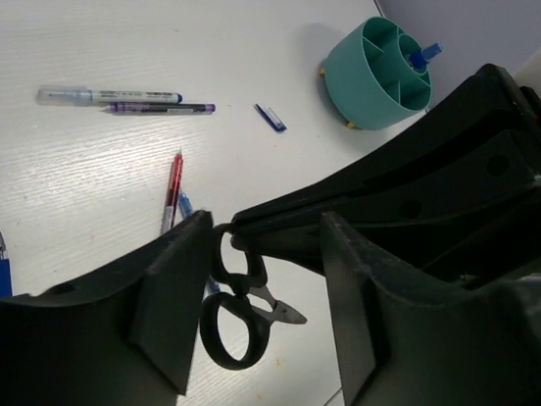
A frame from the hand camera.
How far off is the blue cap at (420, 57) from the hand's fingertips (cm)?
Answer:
43.7 centimetres.
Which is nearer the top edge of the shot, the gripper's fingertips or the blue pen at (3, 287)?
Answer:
The gripper's fingertips.
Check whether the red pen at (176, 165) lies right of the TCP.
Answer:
No.
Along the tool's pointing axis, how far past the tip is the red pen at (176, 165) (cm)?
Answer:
17.3 centimetres.
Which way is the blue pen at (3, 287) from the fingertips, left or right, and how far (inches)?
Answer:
Left by 7.8 inches.
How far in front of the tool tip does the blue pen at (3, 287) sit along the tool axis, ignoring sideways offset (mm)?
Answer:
31 millimetres.
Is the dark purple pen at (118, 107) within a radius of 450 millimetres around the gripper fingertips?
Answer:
Yes.
